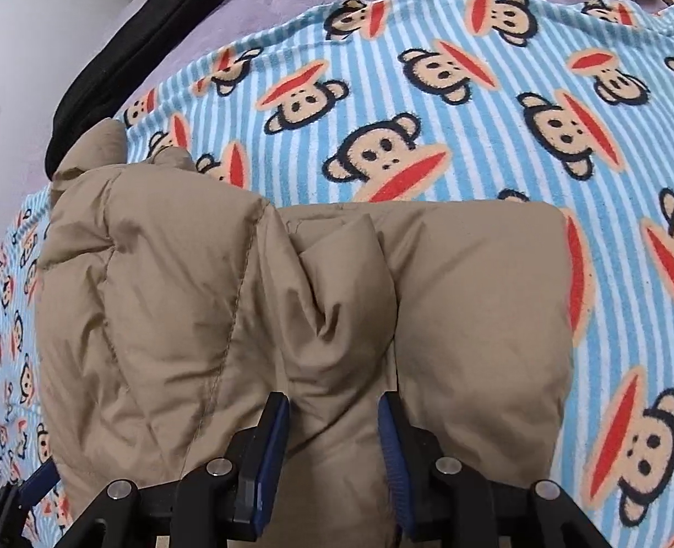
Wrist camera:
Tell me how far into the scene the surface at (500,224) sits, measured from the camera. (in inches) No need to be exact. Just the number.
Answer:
4
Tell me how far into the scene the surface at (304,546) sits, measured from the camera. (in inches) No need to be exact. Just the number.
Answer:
3
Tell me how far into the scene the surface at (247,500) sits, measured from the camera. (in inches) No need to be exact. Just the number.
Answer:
2
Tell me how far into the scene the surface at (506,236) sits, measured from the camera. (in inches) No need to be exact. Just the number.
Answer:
4
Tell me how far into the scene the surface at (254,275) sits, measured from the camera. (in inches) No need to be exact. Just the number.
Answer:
5
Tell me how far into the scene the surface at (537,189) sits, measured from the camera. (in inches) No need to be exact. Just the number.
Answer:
7
